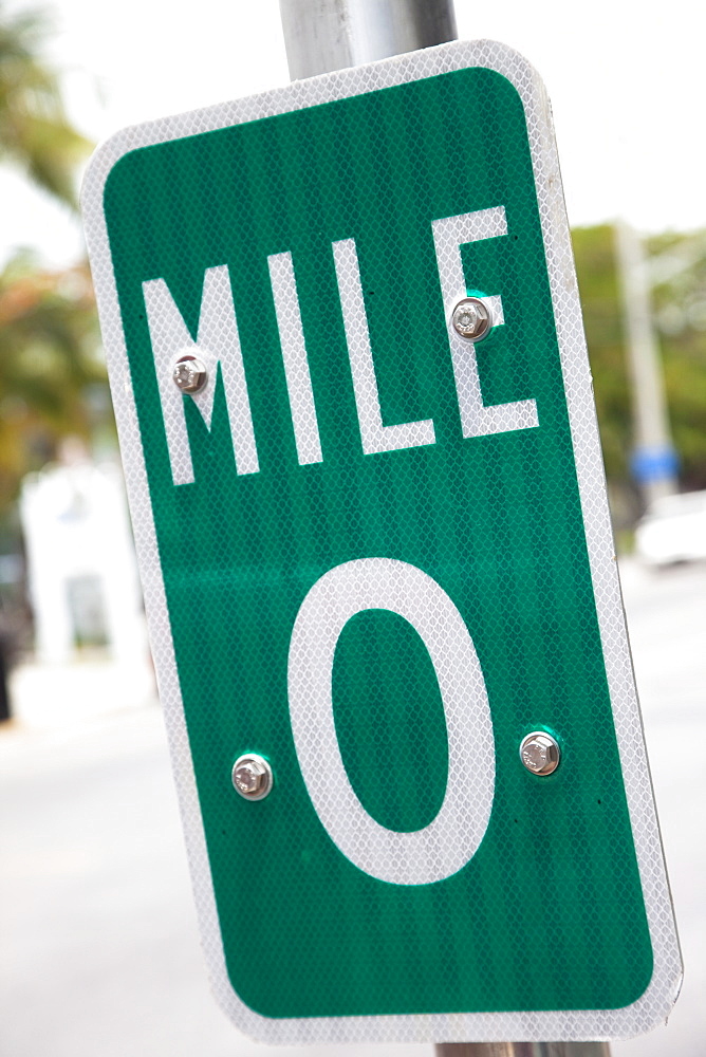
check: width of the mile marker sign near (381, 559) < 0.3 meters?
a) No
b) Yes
b

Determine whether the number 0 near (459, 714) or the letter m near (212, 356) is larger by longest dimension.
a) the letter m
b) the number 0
b

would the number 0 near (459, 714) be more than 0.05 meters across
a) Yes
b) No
a

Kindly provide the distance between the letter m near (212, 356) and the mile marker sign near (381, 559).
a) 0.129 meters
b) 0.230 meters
a

